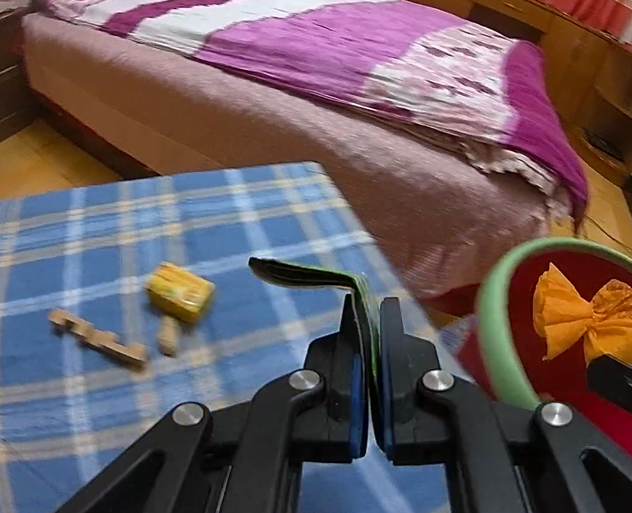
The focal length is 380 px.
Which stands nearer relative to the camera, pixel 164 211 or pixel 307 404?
pixel 307 404

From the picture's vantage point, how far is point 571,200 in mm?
568

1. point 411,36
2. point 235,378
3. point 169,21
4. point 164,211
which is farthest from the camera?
point 411,36

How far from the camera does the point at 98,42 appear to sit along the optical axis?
840mm

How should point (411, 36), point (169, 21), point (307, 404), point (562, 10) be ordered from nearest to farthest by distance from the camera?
1. point (307, 404)
2. point (169, 21)
3. point (411, 36)
4. point (562, 10)

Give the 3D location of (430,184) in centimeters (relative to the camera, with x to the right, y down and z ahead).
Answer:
(19.6, -12.3, 62.1)

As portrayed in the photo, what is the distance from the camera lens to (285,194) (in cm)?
34.8

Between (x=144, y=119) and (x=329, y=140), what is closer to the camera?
(x=329, y=140)

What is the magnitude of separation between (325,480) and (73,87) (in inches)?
50.26

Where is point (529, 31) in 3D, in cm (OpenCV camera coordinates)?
(152.5, -164.0, 208.4)

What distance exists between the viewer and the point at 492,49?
114.0 centimetres

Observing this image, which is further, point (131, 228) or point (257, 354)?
point (131, 228)

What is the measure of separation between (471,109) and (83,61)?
1.063 meters

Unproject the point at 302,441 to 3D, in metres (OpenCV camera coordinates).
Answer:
(-0.004, 0.038, 0.072)

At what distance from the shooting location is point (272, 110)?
695 mm

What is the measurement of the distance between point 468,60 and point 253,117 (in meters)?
0.717

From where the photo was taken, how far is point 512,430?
0.215 feet

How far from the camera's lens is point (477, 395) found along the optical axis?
0.073 m

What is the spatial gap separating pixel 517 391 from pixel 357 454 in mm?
183

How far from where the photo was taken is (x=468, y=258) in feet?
2.142

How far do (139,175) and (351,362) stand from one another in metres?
1.122

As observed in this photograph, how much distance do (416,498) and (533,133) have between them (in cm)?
63.6

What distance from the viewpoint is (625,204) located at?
1647 millimetres
